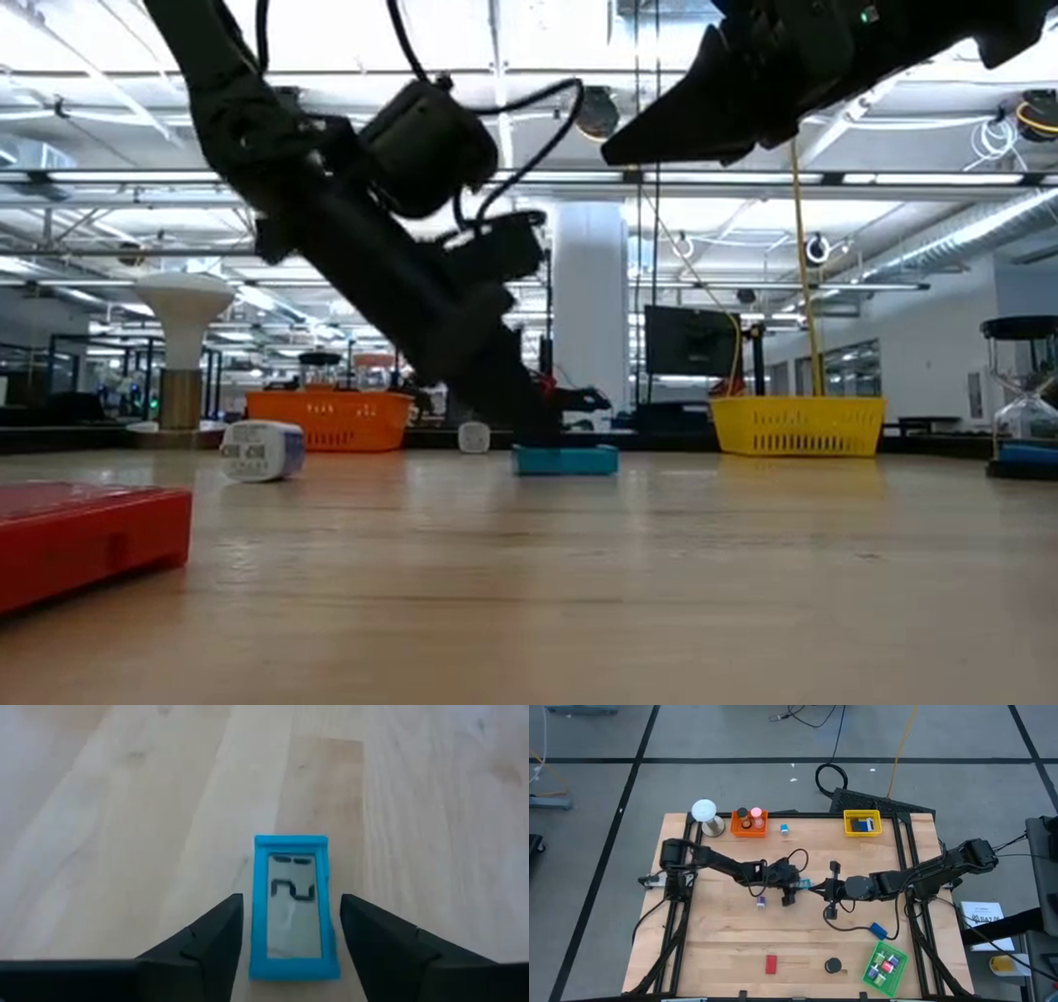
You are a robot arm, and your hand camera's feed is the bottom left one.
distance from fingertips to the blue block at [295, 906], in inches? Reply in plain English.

The straight-line distance between the gripper tips and the blue block at [295, 906] is 0.1 in.

